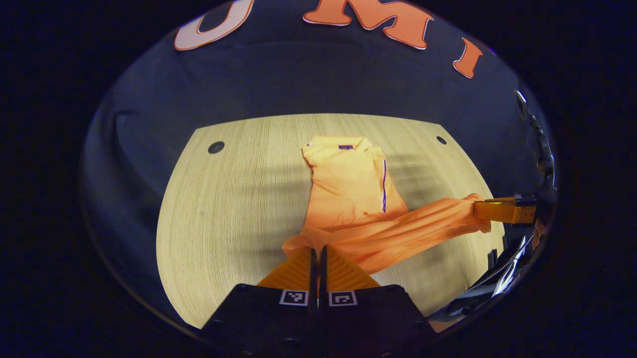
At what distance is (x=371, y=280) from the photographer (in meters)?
0.083

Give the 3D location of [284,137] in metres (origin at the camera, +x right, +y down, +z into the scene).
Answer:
(-0.102, -0.154, 0.449)

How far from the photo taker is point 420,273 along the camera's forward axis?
0.228m

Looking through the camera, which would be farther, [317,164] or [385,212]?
[317,164]

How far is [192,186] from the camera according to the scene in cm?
33.1

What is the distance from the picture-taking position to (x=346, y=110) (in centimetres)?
51.6

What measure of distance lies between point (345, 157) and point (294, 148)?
0.139 meters

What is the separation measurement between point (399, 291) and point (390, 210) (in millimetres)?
268

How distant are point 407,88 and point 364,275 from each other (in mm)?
583

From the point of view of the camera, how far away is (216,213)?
0.293 meters

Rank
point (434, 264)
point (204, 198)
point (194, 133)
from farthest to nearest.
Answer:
1. point (194, 133)
2. point (204, 198)
3. point (434, 264)

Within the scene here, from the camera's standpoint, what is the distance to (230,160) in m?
0.389

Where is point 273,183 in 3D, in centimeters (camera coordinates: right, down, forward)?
(-10.2, 0.0, 35.0)

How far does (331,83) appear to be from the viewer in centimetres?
40.5

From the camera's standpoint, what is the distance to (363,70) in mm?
345

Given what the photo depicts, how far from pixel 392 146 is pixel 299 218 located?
371 mm

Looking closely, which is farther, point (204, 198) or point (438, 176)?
point (438, 176)

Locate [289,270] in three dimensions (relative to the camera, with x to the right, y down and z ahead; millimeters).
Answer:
(-21, 73, 99)

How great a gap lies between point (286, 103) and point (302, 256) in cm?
51.0

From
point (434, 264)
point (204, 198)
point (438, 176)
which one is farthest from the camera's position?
point (438, 176)

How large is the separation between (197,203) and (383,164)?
1.564ft

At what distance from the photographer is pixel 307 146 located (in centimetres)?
41.7

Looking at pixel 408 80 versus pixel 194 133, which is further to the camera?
pixel 194 133
